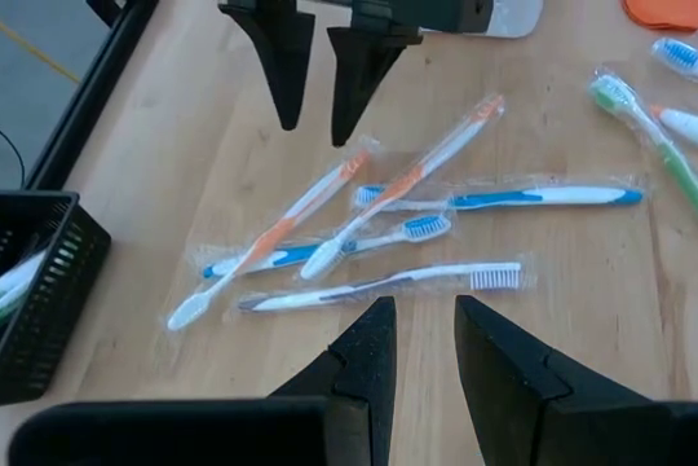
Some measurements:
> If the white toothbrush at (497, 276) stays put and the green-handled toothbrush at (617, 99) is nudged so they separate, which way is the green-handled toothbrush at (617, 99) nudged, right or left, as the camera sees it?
Right
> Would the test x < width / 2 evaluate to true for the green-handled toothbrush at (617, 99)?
No
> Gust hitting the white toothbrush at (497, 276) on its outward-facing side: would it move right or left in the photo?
Left
